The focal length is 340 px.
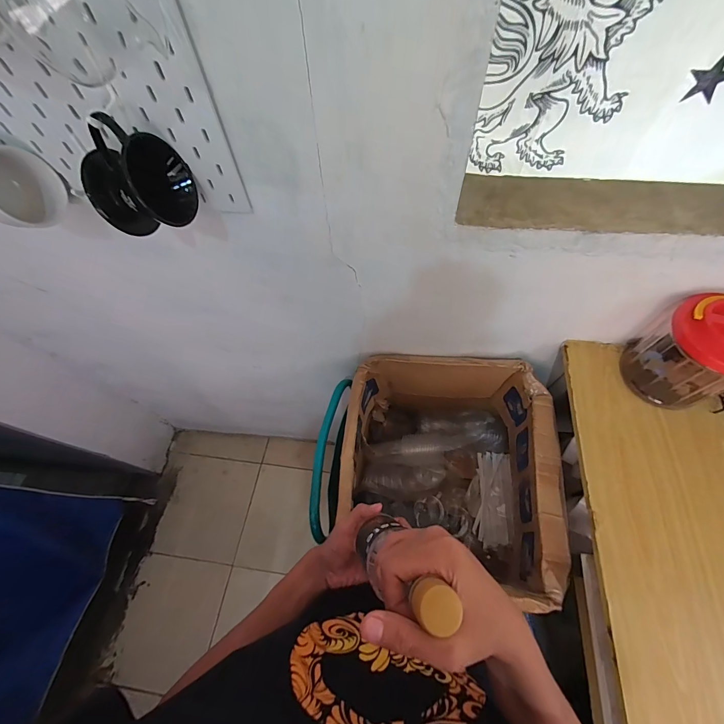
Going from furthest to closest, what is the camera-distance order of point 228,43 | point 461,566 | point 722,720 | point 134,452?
point 134,452, point 722,720, point 228,43, point 461,566

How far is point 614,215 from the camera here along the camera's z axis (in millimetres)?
472

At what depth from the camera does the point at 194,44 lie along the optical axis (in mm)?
330

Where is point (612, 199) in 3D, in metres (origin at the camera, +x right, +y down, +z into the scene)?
(0.374, -0.241, 0.493)

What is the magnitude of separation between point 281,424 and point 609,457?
46.35 inches

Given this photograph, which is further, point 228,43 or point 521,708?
point 228,43

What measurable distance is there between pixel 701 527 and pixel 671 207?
0.493m

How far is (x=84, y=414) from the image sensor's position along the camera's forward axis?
1.088 meters

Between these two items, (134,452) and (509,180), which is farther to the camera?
(134,452)

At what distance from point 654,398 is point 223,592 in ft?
4.894

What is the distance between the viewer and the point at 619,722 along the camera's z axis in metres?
0.436

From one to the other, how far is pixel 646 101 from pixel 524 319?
1.214 feet

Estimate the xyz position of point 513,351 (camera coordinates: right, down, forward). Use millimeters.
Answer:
(337, -23, 737)

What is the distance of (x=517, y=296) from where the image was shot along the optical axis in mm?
602

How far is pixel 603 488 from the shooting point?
1.826ft

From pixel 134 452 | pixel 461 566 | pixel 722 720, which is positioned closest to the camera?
pixel 461 566

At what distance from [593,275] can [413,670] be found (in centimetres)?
58.3

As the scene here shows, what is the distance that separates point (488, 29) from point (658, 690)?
78.9 cm

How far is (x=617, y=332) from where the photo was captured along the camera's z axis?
2.154 feet

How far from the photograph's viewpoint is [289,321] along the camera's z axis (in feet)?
4.396

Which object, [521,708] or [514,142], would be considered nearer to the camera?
[521,708]

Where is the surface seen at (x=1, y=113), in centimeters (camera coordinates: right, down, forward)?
(-40.3, -27.8, 39.6)

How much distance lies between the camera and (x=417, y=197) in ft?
1.481
